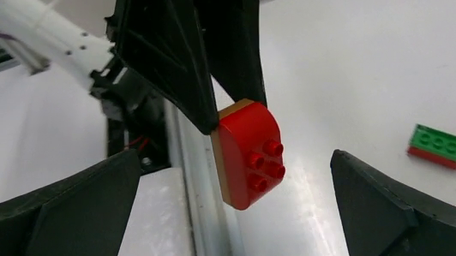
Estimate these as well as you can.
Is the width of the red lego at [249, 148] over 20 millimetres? yes
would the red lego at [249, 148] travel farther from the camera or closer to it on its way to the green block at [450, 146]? farther
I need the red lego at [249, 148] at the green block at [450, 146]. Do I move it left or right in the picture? right
